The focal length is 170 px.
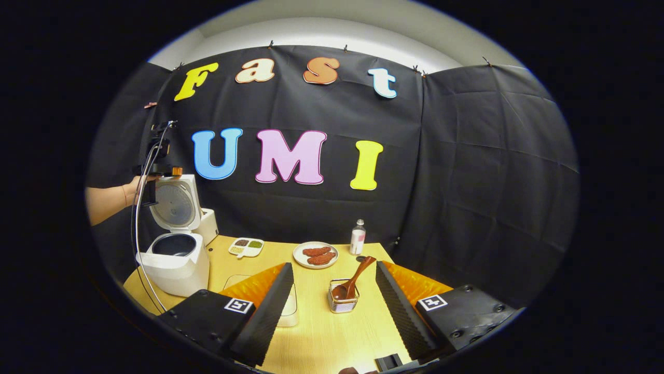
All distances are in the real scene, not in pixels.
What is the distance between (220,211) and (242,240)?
239 millimetres

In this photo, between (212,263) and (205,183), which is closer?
(212,263)

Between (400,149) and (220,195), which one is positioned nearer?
(220,195)

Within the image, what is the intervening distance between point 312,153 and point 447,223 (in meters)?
0.85

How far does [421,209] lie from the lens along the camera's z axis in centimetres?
92.0

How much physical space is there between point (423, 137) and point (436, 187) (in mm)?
400

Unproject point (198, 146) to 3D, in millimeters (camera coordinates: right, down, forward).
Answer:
(-722, -268, 648)

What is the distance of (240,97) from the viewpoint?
658mm

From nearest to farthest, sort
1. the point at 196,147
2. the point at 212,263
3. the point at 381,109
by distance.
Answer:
the point at 212,263
the point at 196,147
the point at 381,109

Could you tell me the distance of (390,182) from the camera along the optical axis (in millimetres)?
946

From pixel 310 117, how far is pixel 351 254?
0.79m

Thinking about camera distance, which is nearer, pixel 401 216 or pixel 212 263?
pixel 212 263

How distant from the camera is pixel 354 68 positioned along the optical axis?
0.80 m

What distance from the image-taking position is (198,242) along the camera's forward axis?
1.325 feet

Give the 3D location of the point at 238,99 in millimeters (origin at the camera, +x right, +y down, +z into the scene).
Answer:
(-503, -549, 658)

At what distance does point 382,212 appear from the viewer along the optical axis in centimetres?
96.5

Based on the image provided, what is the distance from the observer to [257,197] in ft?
2.64

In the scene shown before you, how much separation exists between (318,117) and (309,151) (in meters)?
0.21

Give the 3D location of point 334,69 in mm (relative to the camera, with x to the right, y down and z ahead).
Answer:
(8, -844, 776)

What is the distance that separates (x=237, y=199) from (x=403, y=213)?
99.4 cm

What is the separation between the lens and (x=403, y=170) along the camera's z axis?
958 mm

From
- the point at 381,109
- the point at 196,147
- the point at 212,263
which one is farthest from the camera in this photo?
the point at 381,109

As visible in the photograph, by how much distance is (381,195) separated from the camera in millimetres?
944
